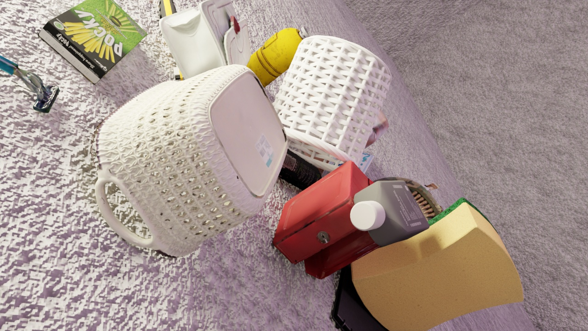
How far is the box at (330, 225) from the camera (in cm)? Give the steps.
Opposite edges: (275, 247), (372, 182)
Actual span: about 18.8 cm
Span in the image = sqrt((372 - 275)^2 + (247 - 182)^2) = 117 px
Focal length: about 420 px
Depth = focal length * actual span / span in the image = 420 * 18.8 / 117 = 67.5 cm
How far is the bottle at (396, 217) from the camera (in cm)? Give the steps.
Opposite edges: (375, 182), (404, 240)
Actual span: about 9.0 cm
Span in the image = sqrt((404 - 375)^2 + (240 - 182)^2) = 65 px
Depth = focal length * actual span / span in the image = 420 * 9.0 / 65 = 58.2 cm
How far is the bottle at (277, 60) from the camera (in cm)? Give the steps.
Opposite edges: (255, 74), (306, 30)
Actual span: about 13.8 cm
Span in the image = sqrt((306 - 255)^2 + (74 - 30)^2) = 67 px
Depth = focal length * actual span / span in the image = 420 * 13.8 / 67 = 86.5 cm
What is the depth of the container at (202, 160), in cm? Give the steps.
Opposite edges: (96, 149), (287, 149)
Actual span: about 23.2 cm
Span in the image = 287 - 96 = 191 px
Depth = focal length * actual span / span in the image = 420 * 23.2 / 191 = 51.0 cm
